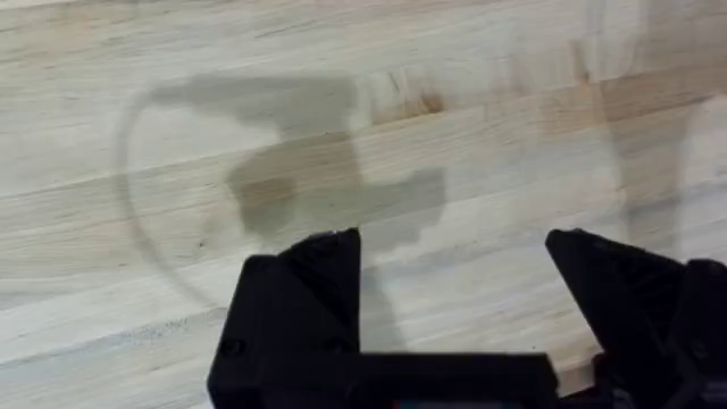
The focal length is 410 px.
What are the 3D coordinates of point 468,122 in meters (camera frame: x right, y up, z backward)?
(0.108, 0.086, -0.411)

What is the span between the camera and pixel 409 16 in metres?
0.38

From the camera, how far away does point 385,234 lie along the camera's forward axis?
413mm

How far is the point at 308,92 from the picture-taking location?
37.3 cm

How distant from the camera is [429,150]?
408 mm

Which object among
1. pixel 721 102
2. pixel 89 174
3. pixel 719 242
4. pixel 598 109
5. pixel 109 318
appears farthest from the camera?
pixel 719 242

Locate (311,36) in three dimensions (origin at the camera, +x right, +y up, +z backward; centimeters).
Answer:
(-4.3, 15.2, -36.6)

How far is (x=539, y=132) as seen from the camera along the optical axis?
430mm

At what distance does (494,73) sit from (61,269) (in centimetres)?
43.5

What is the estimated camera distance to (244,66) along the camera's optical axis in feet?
1.18

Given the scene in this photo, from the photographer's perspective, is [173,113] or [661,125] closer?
[173,113]

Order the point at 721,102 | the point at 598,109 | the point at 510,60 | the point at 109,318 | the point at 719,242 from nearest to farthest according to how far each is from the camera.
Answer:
1. the point at 109,318
2. the point at 510,60
3. the point at 598,109
4. the point at 721,102
5. the point at 719,242

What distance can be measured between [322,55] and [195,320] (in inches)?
10.67

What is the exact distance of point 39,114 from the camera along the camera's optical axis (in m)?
0.33

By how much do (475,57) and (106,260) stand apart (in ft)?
1.27

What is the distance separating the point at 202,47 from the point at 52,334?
28.3cm

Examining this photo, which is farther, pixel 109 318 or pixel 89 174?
pixel 109 318

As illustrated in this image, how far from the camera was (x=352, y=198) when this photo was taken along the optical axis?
0.40 meters

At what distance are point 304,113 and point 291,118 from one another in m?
0.01

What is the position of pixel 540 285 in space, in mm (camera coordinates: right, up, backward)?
(202, -86, -464)

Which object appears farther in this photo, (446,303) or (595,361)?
(595,361)

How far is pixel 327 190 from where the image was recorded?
1.289ft

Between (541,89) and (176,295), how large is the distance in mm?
409
